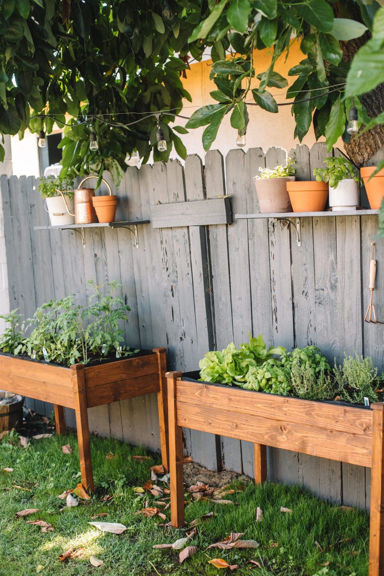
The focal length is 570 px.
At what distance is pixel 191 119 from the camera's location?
8.06 ft

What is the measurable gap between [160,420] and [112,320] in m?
0.78

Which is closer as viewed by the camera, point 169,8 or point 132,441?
point 169,8

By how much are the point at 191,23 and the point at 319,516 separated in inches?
114

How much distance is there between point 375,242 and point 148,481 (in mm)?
2087

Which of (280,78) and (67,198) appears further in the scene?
(67,198)

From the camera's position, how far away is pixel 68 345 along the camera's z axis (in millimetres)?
3973

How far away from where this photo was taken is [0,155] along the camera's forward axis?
374cm

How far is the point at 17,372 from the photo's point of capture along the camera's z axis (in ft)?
13.5

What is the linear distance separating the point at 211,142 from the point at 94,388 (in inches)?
72.2

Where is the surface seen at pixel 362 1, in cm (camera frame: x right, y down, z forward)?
(61, -102, 202)

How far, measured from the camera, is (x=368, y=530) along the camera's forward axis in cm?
290

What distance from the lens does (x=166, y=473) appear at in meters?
3.82

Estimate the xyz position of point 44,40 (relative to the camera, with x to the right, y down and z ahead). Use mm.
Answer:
(-815, -1365, 3119)

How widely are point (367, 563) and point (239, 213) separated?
2.02 m

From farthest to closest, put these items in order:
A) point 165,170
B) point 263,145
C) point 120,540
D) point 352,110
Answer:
point 263,145, point 165,170, point 120,540, point 352,110

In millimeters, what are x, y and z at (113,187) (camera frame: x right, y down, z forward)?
(-587, -753, 4230)

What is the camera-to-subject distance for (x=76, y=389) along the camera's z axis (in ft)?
11.5

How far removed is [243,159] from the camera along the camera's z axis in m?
3.43

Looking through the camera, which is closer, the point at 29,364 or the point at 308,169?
the point at 308,169

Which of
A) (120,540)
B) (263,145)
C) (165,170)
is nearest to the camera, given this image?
(120,540)

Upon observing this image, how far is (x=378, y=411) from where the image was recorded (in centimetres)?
228

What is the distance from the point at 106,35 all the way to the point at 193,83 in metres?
1.89
